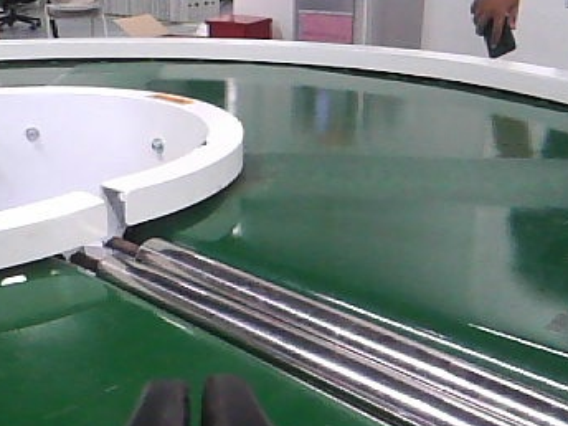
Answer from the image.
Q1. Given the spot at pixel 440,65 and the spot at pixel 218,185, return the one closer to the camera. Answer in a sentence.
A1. The spot at pixel 218,185 is in front.

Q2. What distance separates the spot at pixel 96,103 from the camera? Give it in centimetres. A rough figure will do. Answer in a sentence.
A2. The depth is 109 centimeters.

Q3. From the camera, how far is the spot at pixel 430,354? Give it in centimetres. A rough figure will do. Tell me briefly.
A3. Maybe 51 centimeters.

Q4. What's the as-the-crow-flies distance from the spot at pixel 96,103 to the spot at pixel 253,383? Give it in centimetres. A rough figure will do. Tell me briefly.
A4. Best guess: 71 centimeters.

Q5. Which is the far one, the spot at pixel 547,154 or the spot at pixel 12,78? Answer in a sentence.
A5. It would be the spot at pixel 12,78.

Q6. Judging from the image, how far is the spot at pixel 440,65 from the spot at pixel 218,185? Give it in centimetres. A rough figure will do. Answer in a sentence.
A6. The distance is about 71 centimeters.

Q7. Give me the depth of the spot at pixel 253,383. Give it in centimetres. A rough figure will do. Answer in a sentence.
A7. The spot at pixel 253,383 sits about 47 centimeters away.

